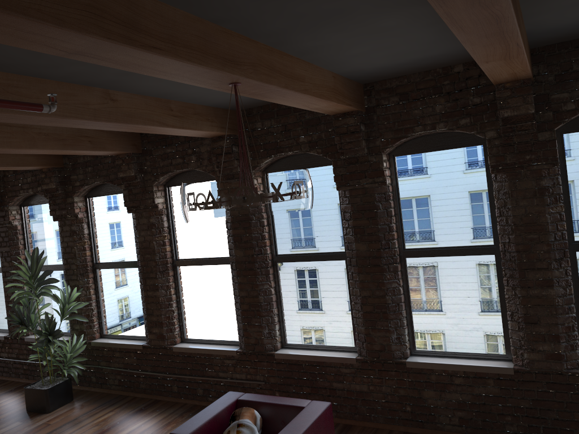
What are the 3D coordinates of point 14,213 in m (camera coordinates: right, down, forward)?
(-4.19, 0.31, 7.65)

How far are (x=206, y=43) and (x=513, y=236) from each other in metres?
3.13

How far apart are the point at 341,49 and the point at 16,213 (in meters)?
6.28

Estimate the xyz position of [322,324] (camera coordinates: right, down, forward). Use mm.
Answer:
(352, 1410, 5422)

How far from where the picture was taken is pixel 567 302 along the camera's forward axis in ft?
13.8

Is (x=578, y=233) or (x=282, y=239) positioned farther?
(x=282, y=239)

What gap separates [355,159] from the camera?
4.87 m

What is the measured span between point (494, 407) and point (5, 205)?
7.09 metres

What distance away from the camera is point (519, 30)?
8.48ft

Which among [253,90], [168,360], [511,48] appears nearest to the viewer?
[511,48]

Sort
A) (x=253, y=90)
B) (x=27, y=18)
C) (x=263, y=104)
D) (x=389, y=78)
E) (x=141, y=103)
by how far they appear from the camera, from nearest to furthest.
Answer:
(x=27, y=18) → (x=253, y=90) → (x=141, y=103) → (x=389, y=78) → (x=263, y=104)

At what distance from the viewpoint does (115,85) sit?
3.83 meters

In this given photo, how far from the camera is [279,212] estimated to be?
8.97 feet

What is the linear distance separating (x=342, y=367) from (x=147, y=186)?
3171 millimetres

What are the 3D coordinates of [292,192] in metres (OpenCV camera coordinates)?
(0.02, -0.01, 2.78)

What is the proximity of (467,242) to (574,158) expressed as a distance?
1.15m

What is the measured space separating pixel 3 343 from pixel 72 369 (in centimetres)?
203

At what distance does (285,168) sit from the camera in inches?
217

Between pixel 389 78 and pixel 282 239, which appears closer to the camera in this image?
pixel 389 78

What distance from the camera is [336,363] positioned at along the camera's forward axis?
5177mm

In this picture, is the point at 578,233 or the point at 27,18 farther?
the point at 578,233

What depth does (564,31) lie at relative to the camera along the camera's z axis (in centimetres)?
372

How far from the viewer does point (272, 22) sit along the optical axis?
9.30ft
